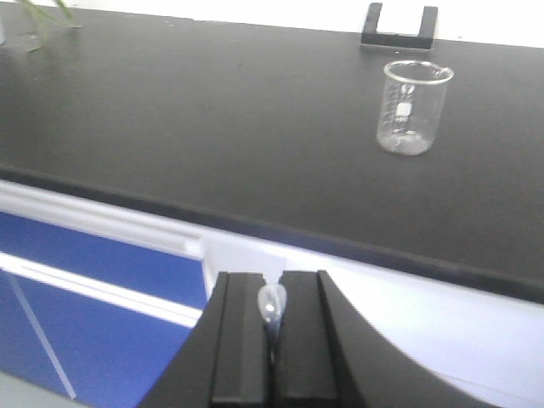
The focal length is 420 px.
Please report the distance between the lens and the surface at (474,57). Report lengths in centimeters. 80.3 cm
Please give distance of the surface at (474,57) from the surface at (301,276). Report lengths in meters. 0.833 m
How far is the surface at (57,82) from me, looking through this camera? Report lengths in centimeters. 70.2 cm
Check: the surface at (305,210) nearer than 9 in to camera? no
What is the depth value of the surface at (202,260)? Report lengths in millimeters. 485 mm
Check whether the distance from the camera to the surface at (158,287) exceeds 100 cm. no
